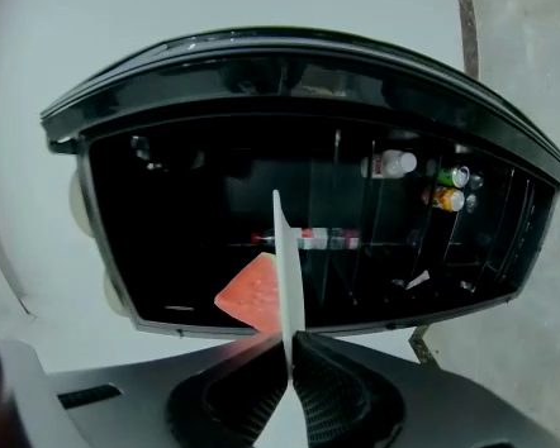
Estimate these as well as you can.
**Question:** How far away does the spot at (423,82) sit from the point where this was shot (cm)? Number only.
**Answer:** 14.4

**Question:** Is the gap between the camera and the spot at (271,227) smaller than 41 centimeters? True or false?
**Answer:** False

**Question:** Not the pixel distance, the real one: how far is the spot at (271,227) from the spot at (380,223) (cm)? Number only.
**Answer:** 34.3

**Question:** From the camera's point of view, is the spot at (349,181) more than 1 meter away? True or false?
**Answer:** False

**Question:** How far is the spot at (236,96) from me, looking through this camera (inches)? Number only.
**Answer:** 6.6

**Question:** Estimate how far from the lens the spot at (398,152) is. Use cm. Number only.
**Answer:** 35.3

